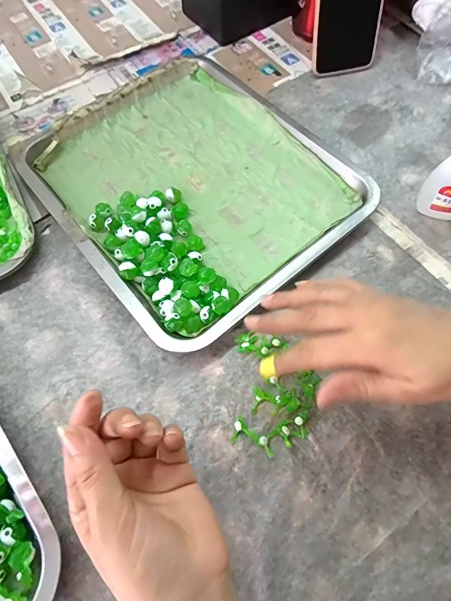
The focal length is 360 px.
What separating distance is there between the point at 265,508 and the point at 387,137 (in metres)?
0.393

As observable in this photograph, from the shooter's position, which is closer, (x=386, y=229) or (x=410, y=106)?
(x=386, y=229)

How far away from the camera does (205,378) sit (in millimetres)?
302

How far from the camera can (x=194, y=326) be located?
0.310 meters

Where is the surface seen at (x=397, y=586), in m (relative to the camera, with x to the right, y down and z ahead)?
(0.112, 0.187, 0.237)

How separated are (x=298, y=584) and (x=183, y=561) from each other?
0.110m

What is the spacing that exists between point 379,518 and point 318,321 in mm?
148

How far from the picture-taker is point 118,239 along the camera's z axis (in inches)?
13.66

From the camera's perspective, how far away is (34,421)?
29.2 centimetres

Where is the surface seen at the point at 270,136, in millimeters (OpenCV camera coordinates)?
(50, -183, 404)

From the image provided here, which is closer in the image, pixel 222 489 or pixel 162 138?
pixel 222 489

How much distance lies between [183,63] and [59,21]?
226mm

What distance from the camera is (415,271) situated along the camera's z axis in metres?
0.332

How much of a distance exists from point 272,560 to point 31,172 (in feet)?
1.338

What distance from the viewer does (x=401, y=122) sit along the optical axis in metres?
0.410

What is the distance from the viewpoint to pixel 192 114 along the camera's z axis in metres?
0.428

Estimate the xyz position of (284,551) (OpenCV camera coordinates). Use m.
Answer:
(0.040, 0.172, 0.248)

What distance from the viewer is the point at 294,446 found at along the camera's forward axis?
0.276 meters

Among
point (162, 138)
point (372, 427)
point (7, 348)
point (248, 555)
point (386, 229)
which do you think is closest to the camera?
point (248, 555)

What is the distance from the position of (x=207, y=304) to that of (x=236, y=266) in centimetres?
5.4

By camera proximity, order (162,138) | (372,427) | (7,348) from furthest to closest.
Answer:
(162,138) > (7,348) > (372,427)

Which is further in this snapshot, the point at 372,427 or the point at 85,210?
the point at 85,210

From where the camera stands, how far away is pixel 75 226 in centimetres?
34.5
